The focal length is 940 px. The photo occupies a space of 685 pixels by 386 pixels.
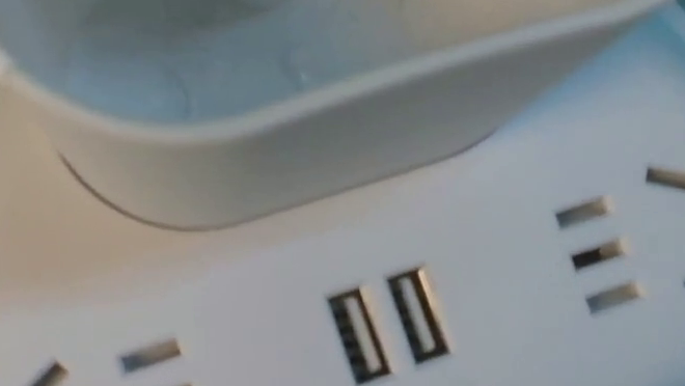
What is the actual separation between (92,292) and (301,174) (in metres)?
0.032

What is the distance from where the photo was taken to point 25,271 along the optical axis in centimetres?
11.4

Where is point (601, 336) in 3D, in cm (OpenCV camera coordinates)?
(3.4, 1.9, 12.3)

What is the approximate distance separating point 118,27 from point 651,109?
72 millimetres

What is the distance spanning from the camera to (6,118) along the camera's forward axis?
0.387 feet

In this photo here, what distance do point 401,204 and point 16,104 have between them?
5.0cm

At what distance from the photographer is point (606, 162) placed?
0.418 feet

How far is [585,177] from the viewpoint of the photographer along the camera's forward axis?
0.126m

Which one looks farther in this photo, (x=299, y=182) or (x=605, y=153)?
(x=605, y=153)

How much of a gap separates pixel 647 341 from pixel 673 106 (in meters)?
0.032

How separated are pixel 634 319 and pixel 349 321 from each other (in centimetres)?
3.8

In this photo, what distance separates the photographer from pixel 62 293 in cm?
11.4

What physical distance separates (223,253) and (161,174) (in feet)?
0.095

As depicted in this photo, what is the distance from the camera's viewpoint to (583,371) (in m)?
0.122

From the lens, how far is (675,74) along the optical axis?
0.131m

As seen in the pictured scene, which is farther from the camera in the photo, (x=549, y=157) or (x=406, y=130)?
(x=549, y=157)

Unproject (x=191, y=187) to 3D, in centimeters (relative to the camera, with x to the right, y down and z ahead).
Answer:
(-1.5, -0.1, 9.6)

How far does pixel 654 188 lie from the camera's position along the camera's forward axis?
0.128 m

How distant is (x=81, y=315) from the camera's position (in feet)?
0.374

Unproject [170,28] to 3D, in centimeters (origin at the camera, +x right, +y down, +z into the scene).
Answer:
(-2.3, -2.2, 12.5)

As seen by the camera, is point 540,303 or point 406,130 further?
point 540,303
